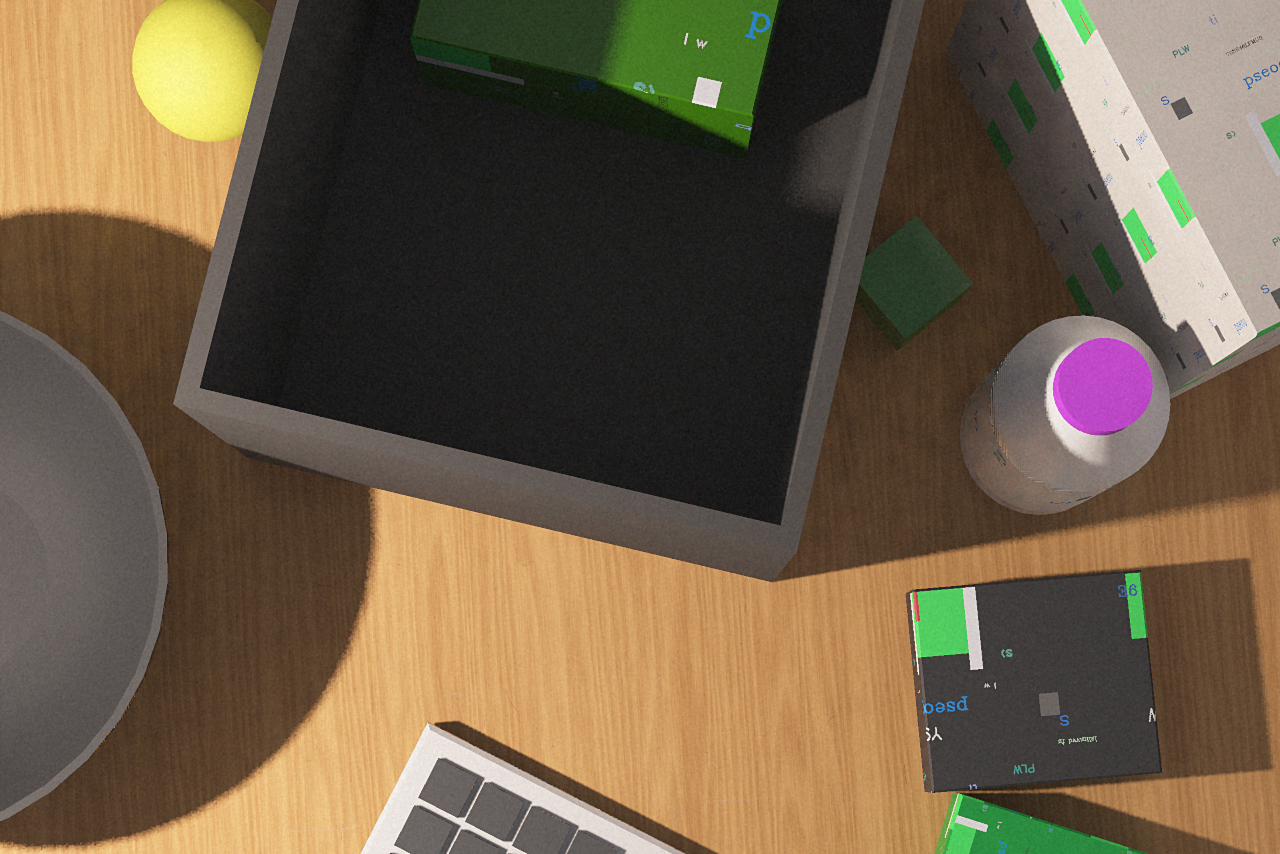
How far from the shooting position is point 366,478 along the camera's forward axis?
40.02 inches

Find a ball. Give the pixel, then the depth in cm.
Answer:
(201, 65), 101.8 cm

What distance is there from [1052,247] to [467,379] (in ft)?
0.731

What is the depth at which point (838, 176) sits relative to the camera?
3.502ft

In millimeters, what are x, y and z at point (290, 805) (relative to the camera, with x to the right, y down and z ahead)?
(-128, 139, 1045)

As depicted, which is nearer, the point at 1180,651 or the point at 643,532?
the point at 643,532

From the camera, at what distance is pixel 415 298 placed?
1063mm

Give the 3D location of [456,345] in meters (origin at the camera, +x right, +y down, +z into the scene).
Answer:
(-0.068, -0.030, 1.061)

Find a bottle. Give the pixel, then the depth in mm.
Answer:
(1065,415), 912 mm

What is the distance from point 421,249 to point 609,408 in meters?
0.092

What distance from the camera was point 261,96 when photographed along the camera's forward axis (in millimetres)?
901

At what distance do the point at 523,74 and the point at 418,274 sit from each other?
0.094m

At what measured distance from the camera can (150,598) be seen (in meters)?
1.007

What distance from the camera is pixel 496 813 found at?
3.372 feet

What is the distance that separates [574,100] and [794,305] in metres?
0.113

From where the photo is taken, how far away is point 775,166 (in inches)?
42.05

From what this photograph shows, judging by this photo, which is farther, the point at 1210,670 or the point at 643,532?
the point at 1210,670

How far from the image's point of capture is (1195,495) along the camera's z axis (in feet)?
3.468
